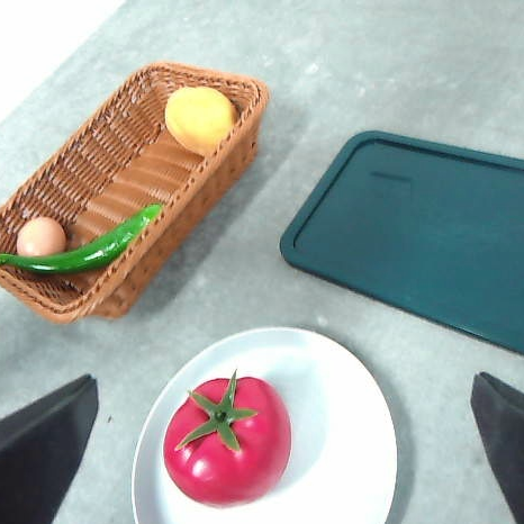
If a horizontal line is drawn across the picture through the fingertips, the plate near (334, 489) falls below it.
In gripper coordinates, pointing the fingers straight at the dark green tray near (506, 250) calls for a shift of 6 inches right and 2 inches down.
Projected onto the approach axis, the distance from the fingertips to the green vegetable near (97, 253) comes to 13 inches.
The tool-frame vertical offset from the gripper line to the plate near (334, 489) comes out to 7 inches down.
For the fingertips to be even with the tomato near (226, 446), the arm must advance 5 inches.
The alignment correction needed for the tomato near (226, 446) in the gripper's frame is 1 inch left and 5 inches down.
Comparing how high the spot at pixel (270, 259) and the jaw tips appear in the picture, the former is higher.
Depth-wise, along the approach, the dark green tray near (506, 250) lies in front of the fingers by 10 inches.
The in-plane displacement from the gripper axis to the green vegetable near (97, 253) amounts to 7 inches left and 3 inches down.
